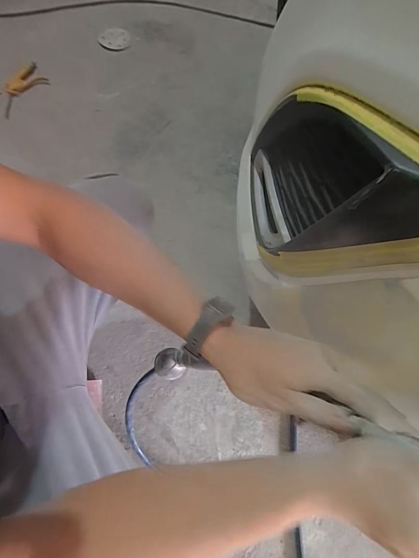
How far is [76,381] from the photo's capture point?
16.23 inches

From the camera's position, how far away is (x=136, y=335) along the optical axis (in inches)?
28.62

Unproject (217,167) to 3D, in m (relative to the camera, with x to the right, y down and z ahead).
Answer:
(0.023, -0.320, 0.921)

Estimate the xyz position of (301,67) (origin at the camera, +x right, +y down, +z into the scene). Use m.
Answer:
(0.090, -0.207, 0.317)

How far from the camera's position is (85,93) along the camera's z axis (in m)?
0.937

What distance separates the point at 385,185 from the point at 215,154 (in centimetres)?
77.3

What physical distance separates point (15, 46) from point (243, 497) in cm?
125.9

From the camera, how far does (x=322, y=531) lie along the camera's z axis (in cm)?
60.2

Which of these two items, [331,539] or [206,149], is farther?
[206,149]

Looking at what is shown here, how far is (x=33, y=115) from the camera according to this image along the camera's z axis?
2.946 feet

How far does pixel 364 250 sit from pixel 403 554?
0.215m

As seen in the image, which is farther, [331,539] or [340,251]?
[331,539]

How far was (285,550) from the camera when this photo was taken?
23.44 inches

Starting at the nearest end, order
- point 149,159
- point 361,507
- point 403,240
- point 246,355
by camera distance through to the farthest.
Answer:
point 361,507 < point 403,240 < point 246,355 < point 149,159

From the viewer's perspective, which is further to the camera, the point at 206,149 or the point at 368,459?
the point at 206,149

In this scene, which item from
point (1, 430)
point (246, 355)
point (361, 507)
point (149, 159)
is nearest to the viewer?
point (361, 507)

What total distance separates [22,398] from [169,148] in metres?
0.743

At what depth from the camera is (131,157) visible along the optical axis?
0.903 meters

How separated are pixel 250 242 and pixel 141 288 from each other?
0.221m

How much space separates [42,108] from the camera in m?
0.911

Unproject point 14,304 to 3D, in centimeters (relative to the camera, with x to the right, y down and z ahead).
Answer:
(-25.3, 3.4, 41.2)

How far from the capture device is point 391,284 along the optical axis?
26.2 cm
